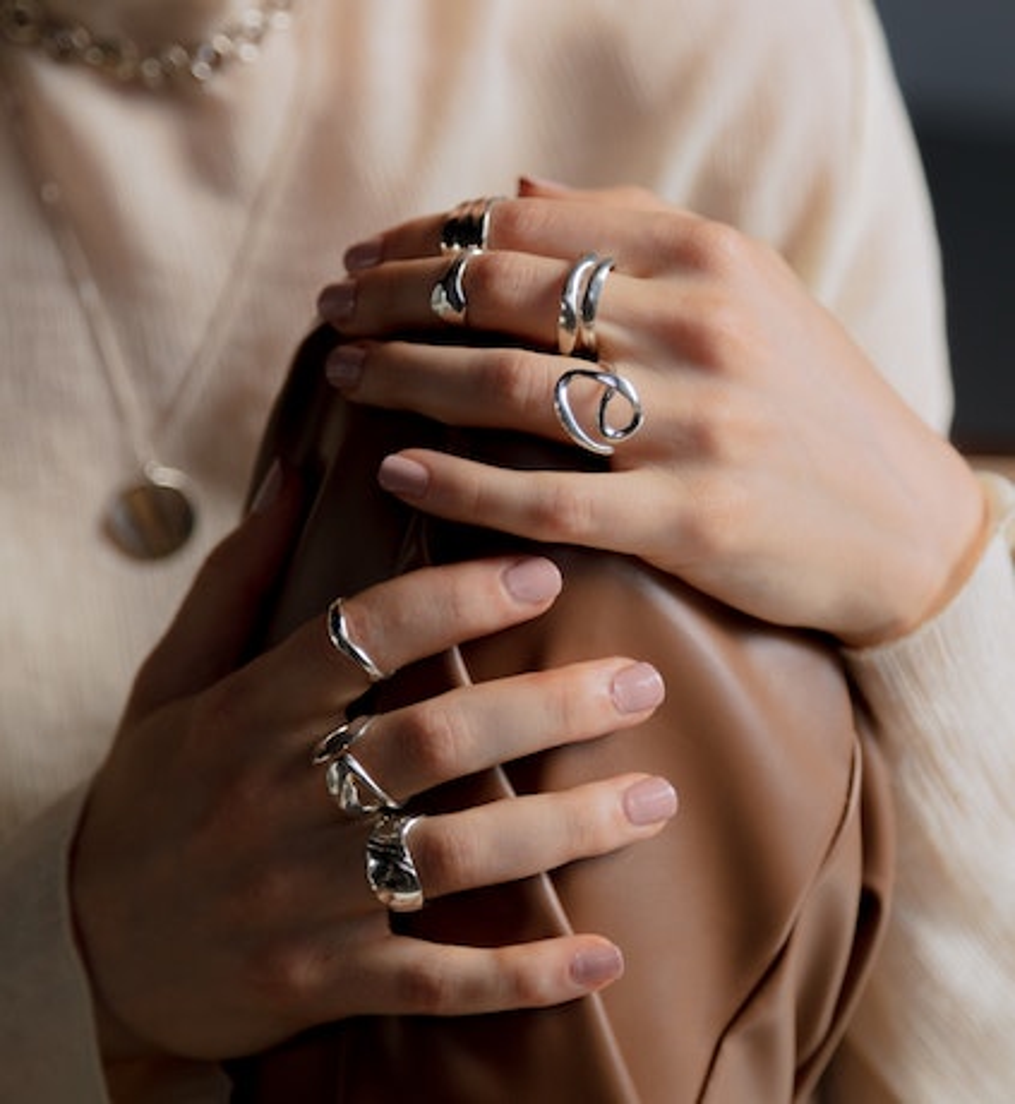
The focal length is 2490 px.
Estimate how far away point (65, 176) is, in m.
0.655
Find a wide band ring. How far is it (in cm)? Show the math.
Position in the image: (581, 306)
Opposite edges: (567, 356), (593, 253)
Size in the image = √((593 - 567)² + (356 - 253)²) = 106 px
Physical size ≈ 2.2 cm
Depth = focal length × physical size / size in the image = 2490 × 2.2 / 106 = 51.7 cm
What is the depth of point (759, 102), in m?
0.665
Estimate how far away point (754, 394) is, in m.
0.537
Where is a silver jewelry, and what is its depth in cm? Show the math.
Position in the image: (351, 771)
Opposite edges: (337, 728), (368, 814)
Size in the image = √((368 - 337)² + (814 - 728)²) = 91 px
Physical size ≈ 1.9 cm
Depth = focal length × physical size / size in the image = 2490 × 1.9 / 91 = 52.0 cm
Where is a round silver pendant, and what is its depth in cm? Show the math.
Position in the image: (152, 514)
Opposite edges: (121, 550), (185, 476)
Size in the image = √((185 - 121)² + (550 - 476)²) = 98 px
Physical size ≈ 2.6 cm
Depth = focal length × physical size / size in the image = 2490 × 2.6 / 98 = 66.1 cm
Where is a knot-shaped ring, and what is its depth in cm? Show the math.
Position in the image: (603, 409)
Opposite edges: (560, 378), (632, 435)
Size in the image = √((632 - 560)² + (435 - 378)²) = 92 px
Physical size ≈ 1.9 cm
Depth = focal length × physical size / size in the image = 2490 × 1.9 / 92 = 51.4 cm
